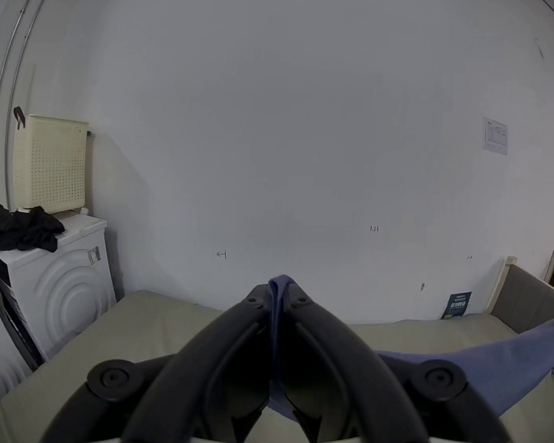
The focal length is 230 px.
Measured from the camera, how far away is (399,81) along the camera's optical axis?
723mm

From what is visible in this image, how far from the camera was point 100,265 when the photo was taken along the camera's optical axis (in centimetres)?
87.7

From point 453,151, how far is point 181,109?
1233mm

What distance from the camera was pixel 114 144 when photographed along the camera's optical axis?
0.91 m

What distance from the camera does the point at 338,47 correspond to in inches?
28.06

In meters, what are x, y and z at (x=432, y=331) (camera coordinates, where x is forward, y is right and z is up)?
(0.862, 0.749, -0.570)

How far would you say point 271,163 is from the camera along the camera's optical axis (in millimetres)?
870

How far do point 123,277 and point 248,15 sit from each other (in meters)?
1.53

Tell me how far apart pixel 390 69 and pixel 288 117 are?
19.60 inches

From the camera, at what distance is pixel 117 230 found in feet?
3.40

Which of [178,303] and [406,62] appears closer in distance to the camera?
[406,62]

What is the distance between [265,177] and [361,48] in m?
0.69

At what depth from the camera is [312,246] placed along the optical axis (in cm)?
94.1

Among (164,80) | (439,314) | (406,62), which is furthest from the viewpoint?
(439,314)

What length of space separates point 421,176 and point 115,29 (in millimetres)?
1814

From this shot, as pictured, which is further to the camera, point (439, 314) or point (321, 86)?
point (439, 314)

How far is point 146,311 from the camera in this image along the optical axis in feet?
2.82

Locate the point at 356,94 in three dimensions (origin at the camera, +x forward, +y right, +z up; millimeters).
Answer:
(764, 321, 496)

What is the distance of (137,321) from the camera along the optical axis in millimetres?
780

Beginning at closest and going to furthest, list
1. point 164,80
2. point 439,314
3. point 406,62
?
point 406,62, point 164,80, point 439,314

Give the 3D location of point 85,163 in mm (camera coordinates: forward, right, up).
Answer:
(960, -1107, 292)

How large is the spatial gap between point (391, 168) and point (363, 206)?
0.20 meters
